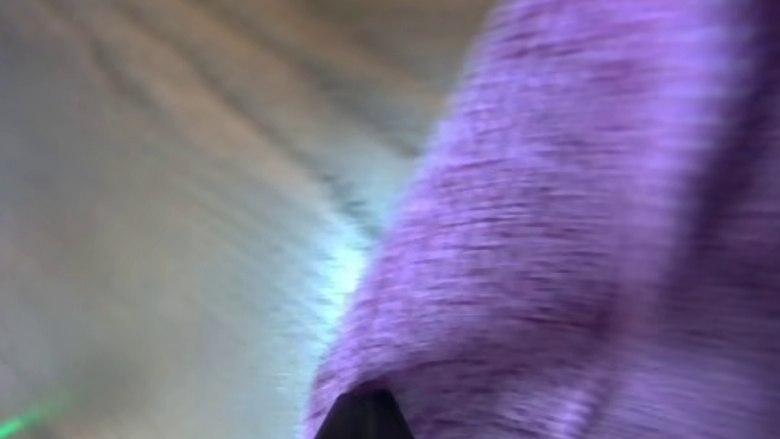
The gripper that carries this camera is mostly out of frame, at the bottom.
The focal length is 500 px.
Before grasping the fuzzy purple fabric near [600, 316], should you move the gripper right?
yes
